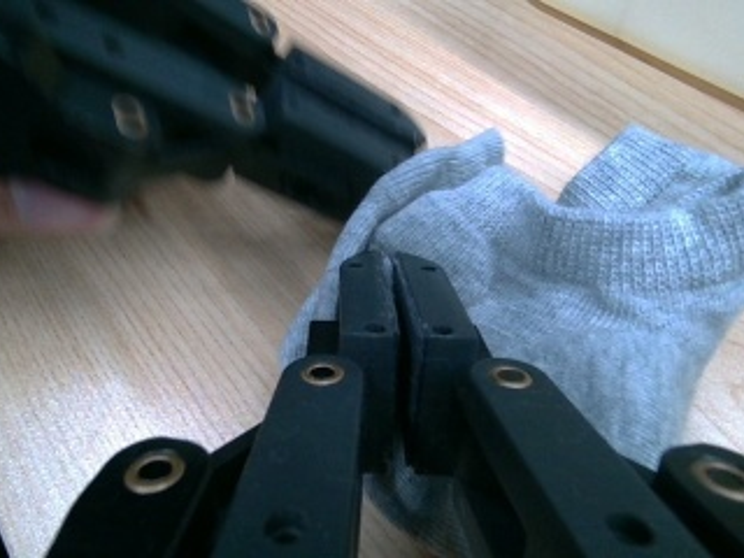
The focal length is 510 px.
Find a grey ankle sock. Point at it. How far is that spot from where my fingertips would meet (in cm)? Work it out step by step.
Where the fingertips would meet: pixel (385, 308), depth ≈ 11.2 cm
Grey ankle sock: pixel (601, 280), depth ≈ 8.1 cm
Ahead = object depth - fingertip depth = 8.1 - 11.2 = -3.1 cm
Right of the fingertips ≈ 3.2 cm
Down from the fingertips ≈ -0.6 cm
Distance = sqrt(ahead^2 + right^2 + down^2) = sqrt((-3.1)^2 + 3.2^2 + (-0.6)^2) = 4.5 cm
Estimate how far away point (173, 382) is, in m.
0.12
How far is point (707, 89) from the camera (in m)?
0.16
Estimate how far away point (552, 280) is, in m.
0.09
